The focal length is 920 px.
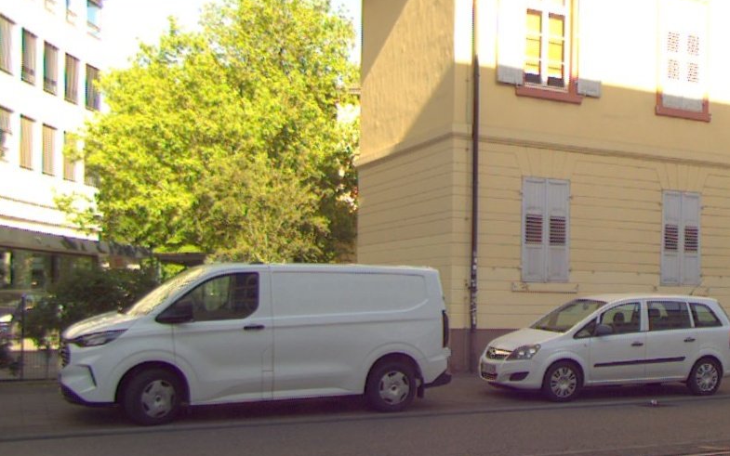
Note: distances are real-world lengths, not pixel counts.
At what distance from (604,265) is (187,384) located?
10.1 m

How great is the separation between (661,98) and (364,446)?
13125mm

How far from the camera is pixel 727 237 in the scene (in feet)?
65.6

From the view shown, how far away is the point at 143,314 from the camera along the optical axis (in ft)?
38.0

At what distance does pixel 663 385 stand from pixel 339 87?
22.3m

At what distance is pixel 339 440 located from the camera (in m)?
9.40

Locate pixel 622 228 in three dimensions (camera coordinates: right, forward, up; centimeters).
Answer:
(548, 1895, 3)

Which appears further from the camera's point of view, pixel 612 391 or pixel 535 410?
pixel 612 391

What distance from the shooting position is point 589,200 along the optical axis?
1866 centimetres

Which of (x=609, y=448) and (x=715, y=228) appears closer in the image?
(x=609, y=448)

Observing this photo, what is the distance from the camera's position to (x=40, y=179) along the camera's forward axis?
131 ft

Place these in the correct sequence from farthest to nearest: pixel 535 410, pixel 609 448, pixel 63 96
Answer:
pixel 63 96 → pixel 535 410 → pixel 609 448

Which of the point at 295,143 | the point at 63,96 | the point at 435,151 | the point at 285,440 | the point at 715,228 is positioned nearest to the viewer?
the point at 285,440

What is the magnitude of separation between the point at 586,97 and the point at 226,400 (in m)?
10.1

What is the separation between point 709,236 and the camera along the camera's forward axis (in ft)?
64.8

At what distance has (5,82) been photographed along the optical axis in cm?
3724

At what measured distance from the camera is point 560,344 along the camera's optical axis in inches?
538

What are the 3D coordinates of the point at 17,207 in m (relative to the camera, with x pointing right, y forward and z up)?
(-13.13, 38.40, 0.65)

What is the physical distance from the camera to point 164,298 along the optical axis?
11693 mm

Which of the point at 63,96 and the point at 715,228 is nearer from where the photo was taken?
the point at 715,228

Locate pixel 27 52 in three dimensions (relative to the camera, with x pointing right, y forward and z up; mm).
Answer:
(-13021, 39690, 6591)

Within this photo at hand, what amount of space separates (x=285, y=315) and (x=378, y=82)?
33.4 feet

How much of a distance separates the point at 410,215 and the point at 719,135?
7333 millimetres
